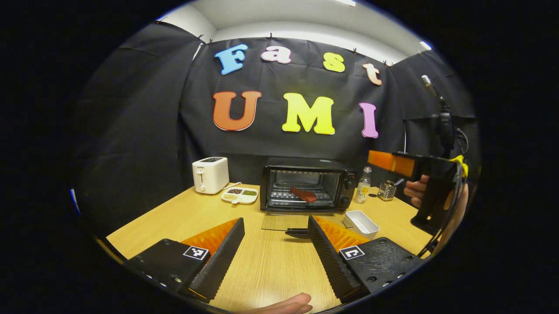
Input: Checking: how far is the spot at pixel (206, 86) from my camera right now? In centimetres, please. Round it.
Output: 70 centimetres.
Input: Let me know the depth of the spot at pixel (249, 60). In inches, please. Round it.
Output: The camera is 29 inches from the spot at pixel (249, 60).
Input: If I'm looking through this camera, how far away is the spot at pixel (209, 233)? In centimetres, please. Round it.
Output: 10 centimetres.
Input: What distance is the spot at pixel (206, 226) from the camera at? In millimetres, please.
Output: 329 millimetres from the camera.
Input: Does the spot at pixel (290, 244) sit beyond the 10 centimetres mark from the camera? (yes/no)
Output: yes
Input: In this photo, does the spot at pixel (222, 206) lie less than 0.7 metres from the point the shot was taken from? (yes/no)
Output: yes
